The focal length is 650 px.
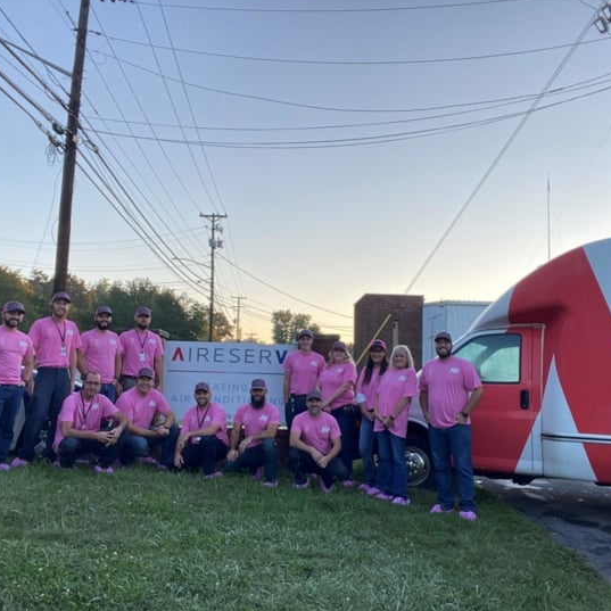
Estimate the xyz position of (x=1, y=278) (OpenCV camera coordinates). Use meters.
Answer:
(-24.87, -2.22, 54.04)

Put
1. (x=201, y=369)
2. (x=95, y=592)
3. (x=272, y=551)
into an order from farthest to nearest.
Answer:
(x=201, y=369), (x=272, y=551), (x=95, y=592)

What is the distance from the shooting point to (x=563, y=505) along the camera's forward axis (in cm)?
775

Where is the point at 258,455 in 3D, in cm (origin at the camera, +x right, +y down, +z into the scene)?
(-53, 171, 744)

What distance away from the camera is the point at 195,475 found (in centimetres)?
740

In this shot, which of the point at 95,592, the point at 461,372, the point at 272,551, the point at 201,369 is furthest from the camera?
the point at 201,369

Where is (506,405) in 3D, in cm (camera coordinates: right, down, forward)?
(226, 112, 729)

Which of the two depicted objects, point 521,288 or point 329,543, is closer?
point 329,543

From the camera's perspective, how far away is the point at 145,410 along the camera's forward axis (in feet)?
25.4

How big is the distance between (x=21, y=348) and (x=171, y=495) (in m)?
2.42

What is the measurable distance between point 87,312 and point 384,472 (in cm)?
5382

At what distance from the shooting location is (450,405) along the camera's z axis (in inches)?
256

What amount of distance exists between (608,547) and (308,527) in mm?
2805

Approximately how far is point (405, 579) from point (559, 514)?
373 cm

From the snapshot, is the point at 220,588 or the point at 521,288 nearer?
the point at 220,588

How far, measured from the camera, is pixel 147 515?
17.8ft

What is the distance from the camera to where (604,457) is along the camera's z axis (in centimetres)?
666

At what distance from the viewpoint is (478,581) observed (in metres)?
4.37

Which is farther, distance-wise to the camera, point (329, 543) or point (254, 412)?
point (254, 412)

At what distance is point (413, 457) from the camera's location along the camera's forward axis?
777 cm

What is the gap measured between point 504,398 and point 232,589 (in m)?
4.39

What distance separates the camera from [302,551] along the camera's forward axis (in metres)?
4.73

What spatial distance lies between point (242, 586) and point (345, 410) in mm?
3902
